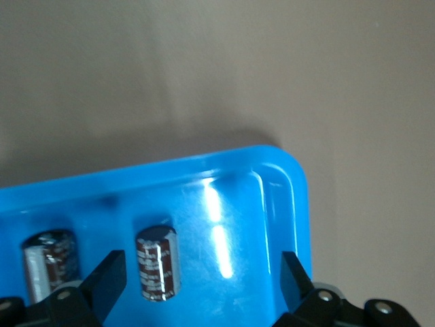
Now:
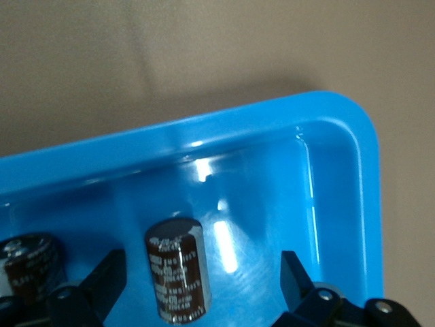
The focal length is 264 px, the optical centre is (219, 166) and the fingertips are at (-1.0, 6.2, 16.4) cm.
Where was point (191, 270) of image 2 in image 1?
[165, 264]
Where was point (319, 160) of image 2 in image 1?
[270, 190]
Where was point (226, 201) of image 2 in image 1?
[198, 215]
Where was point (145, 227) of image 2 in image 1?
[137, 230]
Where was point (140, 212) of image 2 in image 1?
[134, 219]
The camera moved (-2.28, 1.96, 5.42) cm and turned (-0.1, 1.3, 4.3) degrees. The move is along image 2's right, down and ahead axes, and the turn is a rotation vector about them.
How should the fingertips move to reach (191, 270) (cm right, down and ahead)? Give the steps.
In image 1: (165, 264)
Lens distortion: small
Without the rotation = (165, 264) rotated by (0.1, -1.3, -4.3) degrees = (166, 268)
Parallax in x = 166 - 191 = -25 px
Pixels from centre = 166 - 219 = -53 px
Depth = (focal length × move right - pixels from centre × move ahead) / parallax = (264 × (-2.28) - (-53) × 5.42) / (-25) = (-601.92 - (-287.26)) / (-25) = -314.66 / (-25) = 12.6 cm
Right of the camera = (x - centre x) × depth / focal length = (191 - 219) × 12.6 / 264 = -1.3 cm
Down from the camera = (y - centre y) × depth / focal length = (270 - 166) × 12.6 / 264 = 5.0 cm
From the fingertips = (right, down, depth) - fingertips = (-1.3, 5.0, 12.6) - (-1.0, 6.2, 16.4) = (-0.3, -1.2, -3.8) cm
Is that point where the fingertips would close? maybe
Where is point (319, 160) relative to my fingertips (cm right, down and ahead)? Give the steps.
In image 1: (270, 190)
Lens distortion: small
Without the rotation = (270, 190) rotated by (0.1, -1.3, -4.3) degrees = (265, 186)
Parallax in x = 265 - 319 = -54 px
Pixels from centre = 265 - 219 = 46 px
Depth = (focal length × move right - pixels from centre × move ahead) / parallax = (264 × (-2.28) - 46 × 5.42) / (-54) = (-601.92 - 249.32) / (-54) = -851.24 / (-54) = 15.8 cm
Right of the camera = (x - centre x) × depth / focal length = (319 - 219) × 15.8 / 264 = 6.0 cm
Down from the camera = (y - centre y) × depth / focal length = (160 - 166) × 15.8 / 264 = -0.4 cm
From the fingertips = (right, down, depth) - fingertips = (6.0, -0.4, 15.8) - (-1.0, 6.2, 16.4) = (7.0, -6.6, -0.6) cm
Is that point where the fingertips would close? no
